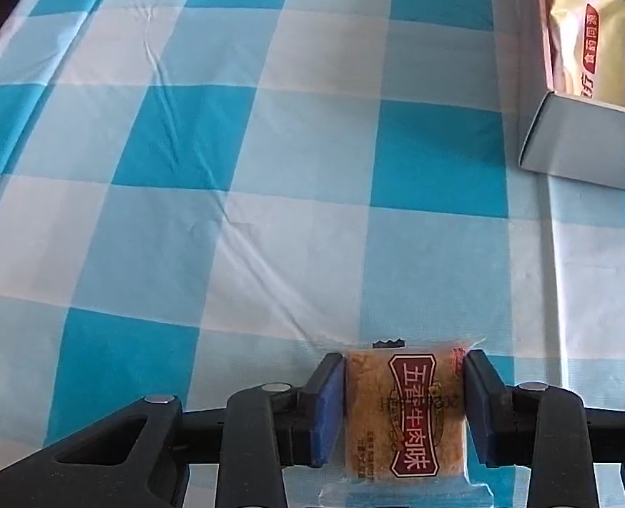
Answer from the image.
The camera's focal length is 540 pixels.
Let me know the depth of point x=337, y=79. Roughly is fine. 24 centimetres
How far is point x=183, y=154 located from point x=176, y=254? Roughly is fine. 5 centimetres
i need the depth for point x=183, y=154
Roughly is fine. 22 centimetres
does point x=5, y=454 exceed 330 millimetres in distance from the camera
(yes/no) No
